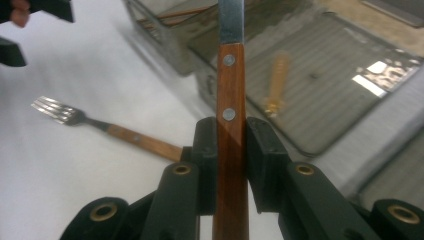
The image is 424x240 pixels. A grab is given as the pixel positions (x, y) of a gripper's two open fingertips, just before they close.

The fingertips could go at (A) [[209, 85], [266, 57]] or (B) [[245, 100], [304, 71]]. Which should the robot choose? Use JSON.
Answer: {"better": "B", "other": "misses"}

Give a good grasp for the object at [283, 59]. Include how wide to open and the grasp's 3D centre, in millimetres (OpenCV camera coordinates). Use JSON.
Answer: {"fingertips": [[261, 78], [292, 83]], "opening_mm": 38, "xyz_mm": [81, -49, 270]}

